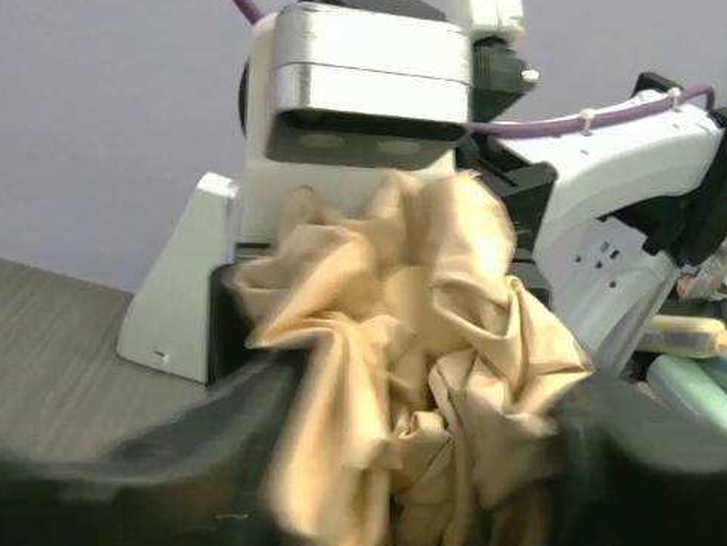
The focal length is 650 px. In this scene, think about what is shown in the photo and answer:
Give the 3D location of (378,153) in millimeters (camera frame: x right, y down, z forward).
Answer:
(4, -27, 147)

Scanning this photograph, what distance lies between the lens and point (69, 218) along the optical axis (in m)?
0.783

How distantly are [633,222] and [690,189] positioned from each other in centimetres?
5.6

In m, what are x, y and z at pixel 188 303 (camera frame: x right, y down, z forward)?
(-0.166, 0.029, 0.653)

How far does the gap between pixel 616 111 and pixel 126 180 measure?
22.35 inches

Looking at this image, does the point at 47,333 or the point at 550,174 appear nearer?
the point at 550,174

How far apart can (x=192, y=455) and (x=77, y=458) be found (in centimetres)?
55.6

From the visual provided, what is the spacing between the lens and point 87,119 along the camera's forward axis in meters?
0.727

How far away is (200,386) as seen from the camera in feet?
2.234

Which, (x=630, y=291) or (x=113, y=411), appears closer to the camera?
(x=630, y=291)

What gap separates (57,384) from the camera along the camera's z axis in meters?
0.630

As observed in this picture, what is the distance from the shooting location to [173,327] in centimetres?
66.2

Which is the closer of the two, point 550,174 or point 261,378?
point 261,378

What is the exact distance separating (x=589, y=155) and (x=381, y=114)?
24.0 cm

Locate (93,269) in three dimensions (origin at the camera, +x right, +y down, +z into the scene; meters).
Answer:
(-0.316, -0.006, 0.813)

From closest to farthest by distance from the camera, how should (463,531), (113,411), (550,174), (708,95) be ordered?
(463,531) < (550,174) < (708,95) < (113,411)

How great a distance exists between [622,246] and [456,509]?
1.351 ft

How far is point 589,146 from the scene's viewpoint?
34.1cm

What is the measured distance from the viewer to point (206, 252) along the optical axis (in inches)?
24.89

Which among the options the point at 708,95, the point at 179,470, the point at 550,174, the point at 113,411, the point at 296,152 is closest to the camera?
the point at 179,470

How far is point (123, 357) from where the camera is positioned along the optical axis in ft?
2.237

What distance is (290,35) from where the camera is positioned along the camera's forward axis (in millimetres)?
127

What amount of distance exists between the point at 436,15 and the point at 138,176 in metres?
0.672
